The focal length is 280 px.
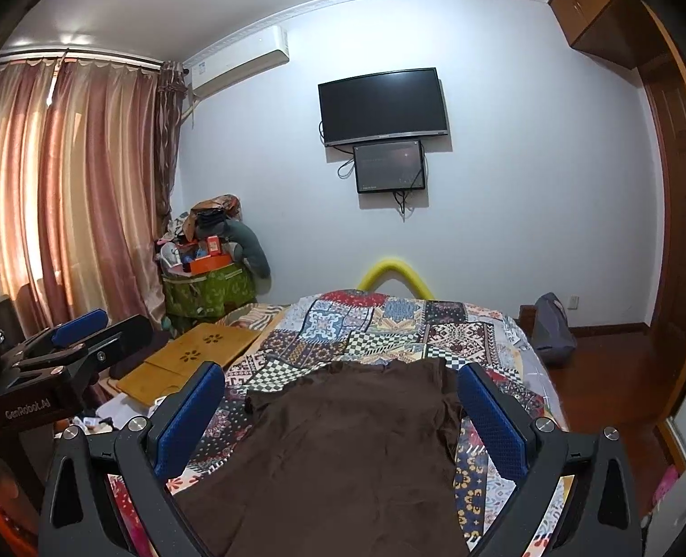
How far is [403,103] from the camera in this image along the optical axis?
4.386ft

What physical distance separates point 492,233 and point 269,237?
1470mm

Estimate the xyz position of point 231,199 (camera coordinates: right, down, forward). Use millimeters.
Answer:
(-788, -570, 1812)

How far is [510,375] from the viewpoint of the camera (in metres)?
0.544

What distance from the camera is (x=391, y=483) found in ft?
0.921

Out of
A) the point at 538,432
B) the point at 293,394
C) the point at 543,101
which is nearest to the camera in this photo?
the point at 538,432

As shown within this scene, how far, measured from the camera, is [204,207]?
1705 mm

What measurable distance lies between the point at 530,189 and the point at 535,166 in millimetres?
153

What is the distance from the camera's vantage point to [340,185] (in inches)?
65.35

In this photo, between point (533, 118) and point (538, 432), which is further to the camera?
point (533, 118)

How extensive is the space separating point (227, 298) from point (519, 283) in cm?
186.4

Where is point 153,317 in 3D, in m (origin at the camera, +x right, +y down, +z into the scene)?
(-1.303, 0.255, 1.572)

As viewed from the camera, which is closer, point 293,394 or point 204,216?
point 293,394

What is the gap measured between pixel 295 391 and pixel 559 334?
1.418 m

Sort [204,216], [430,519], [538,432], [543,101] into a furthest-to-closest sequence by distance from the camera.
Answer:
1. [204,216]
2. [543,101]
3. [430,519]
4. [538,432]

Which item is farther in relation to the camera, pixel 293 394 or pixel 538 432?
pixel 293 394

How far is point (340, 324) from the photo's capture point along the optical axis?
0.886m

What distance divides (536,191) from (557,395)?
1.319 metres

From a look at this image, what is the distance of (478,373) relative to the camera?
101mm

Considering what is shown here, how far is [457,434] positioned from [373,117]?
158.3 centimetres

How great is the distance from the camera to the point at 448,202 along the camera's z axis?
4.891 ft

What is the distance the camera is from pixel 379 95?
53.62 inches

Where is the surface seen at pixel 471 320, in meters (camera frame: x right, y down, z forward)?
(0.405, 0.130, 0.800)
